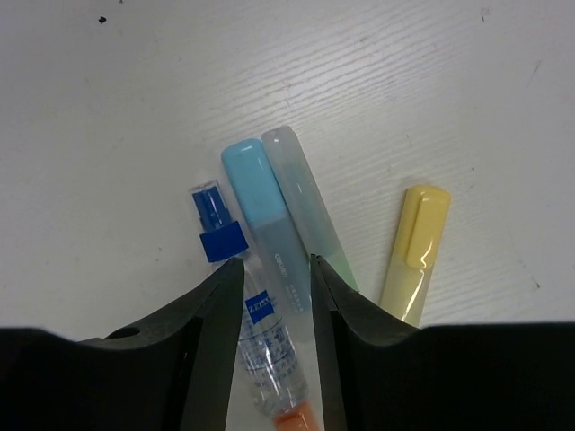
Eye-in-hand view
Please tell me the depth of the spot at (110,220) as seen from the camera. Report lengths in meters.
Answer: 0.207 m
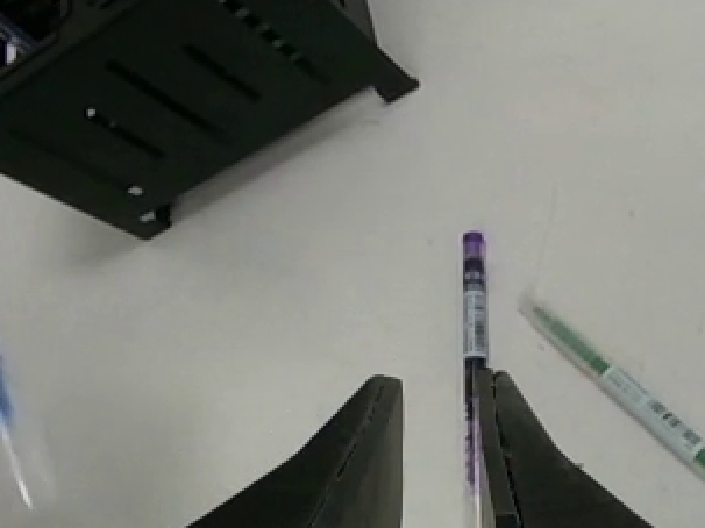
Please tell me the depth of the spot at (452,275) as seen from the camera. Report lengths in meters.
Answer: 0.414 m
